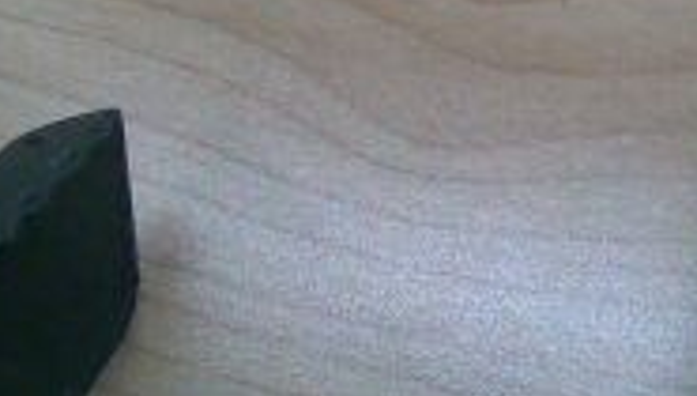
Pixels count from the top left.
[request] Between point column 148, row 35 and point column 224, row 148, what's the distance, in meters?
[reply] 0.022 m
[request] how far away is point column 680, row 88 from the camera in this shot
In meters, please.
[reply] 0.112 m
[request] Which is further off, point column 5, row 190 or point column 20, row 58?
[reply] Point column 20, row 58
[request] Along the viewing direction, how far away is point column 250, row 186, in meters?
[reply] 0.110 m
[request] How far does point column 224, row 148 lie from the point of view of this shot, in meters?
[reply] 0.113 m
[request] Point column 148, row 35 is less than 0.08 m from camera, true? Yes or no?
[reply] No
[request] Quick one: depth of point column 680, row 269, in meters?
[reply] 0.103 m
